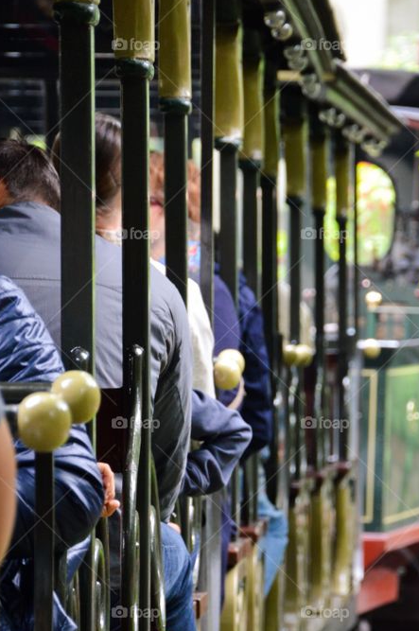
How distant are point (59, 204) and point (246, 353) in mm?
2138

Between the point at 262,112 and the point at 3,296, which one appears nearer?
the point at 3,296

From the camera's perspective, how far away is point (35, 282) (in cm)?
296

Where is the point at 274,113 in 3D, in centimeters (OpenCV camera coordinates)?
(24, -74, 584)

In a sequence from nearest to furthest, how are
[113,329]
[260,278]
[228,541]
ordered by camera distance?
[113,329] < [228,541] < [260,278]

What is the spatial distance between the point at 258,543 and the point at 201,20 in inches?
82.2

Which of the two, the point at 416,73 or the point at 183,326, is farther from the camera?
the point at 416,73

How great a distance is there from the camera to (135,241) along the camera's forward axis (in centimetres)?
302

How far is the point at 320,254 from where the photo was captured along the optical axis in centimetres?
751

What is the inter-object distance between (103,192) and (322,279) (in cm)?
418

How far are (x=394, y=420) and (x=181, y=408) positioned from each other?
6649 millimetres

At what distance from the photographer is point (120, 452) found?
3.08 m

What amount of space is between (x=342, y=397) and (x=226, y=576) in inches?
144

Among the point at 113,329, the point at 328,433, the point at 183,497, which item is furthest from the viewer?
the point at 328,433

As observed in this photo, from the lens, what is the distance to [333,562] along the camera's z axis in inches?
303

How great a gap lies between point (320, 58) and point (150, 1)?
287 cm

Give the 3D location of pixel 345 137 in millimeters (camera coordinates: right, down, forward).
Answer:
(681, -889, 7932)

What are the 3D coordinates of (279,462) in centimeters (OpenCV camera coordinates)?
(26, 54, 586)

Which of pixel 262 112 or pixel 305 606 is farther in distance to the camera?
pixel 305 606

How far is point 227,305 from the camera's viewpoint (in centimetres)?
466

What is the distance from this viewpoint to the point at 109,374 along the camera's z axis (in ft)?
10.3

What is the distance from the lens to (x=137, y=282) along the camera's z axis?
3.06 metres

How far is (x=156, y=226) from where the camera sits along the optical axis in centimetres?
466
